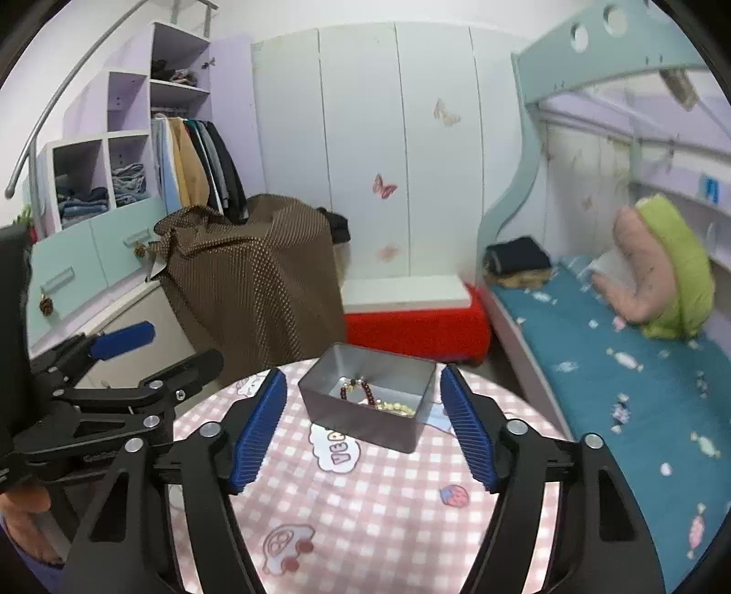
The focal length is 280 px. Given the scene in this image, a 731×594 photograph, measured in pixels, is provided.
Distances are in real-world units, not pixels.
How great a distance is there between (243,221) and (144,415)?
4.711 ft

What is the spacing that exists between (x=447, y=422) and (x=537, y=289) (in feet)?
3.821

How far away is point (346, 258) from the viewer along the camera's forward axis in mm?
1567

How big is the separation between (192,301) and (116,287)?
0.985 feet

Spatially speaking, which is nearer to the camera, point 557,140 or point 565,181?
point 557,140

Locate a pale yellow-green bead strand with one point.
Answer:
(398, 408)

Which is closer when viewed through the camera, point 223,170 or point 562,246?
point 223,170

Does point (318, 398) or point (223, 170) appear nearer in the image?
point (318, 398)

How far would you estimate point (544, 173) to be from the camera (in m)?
1.186

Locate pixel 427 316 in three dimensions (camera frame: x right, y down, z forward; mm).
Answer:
(312, 53, 1272)

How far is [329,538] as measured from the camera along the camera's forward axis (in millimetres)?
203

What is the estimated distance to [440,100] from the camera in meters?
1.110

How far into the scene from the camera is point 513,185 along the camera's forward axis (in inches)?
48.90

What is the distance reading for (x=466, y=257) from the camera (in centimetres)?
149.1

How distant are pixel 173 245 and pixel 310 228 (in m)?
0.511

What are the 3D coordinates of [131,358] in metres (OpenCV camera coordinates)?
(-0.714, 0.168, 0.662)

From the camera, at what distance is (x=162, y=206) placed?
2.925 feet

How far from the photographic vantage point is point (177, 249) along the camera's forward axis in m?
0.821
